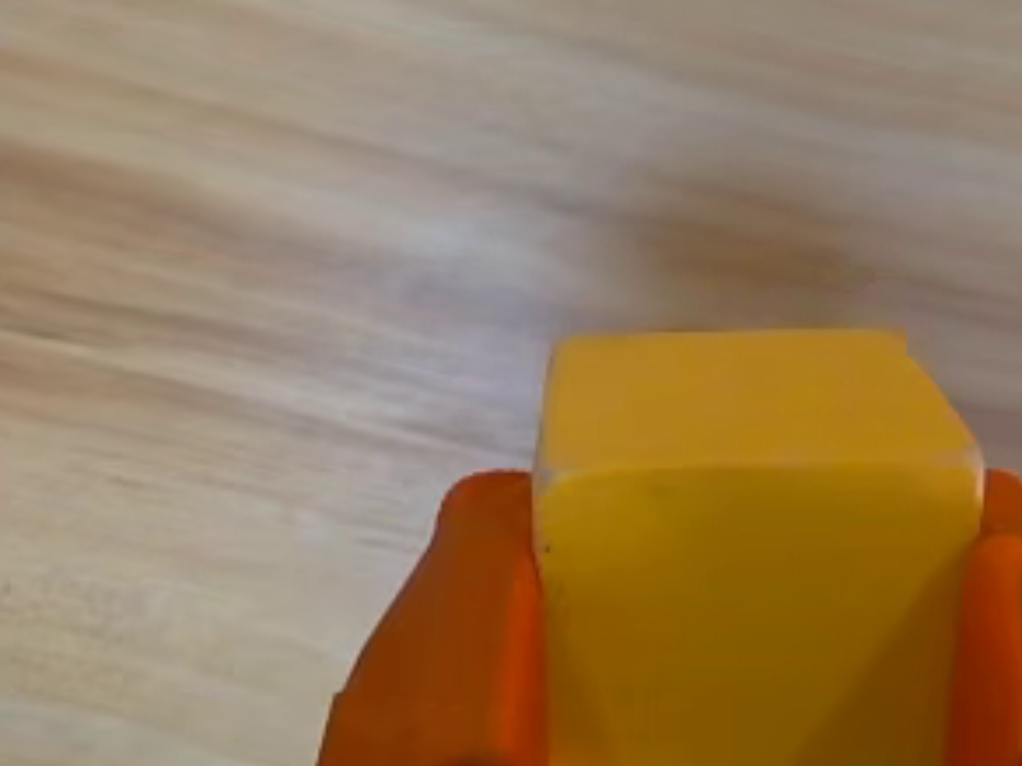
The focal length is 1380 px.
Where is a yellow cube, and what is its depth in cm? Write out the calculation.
Location: (757, 498)
Endpoints: (544, 589), (957, 582)
Size in pixels = √((957 − 544)² + (589 − 582)²) = 413 px
Real size ≈ 3.9 cm
Distance from the camera = focal length × real size / size in pixels = 1380 × 3.9 / 413 = 13.0 cm
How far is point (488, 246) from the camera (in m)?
0.221
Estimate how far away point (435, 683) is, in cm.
11.2
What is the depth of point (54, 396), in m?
0.228
